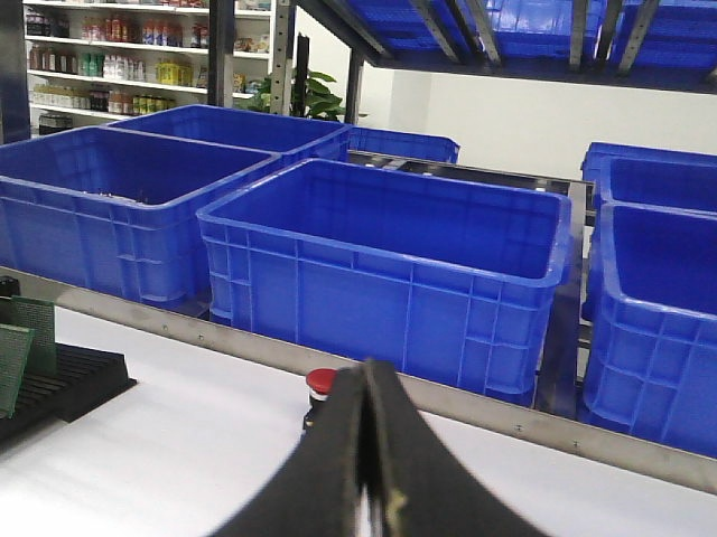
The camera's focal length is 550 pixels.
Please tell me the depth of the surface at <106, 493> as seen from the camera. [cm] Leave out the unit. 46
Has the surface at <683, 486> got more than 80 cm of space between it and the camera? No.
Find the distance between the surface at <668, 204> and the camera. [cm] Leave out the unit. 103
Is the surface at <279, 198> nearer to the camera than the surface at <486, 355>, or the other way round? surface at <486, 355>
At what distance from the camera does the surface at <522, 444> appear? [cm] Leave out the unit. 58
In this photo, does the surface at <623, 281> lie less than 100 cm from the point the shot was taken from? Yes.
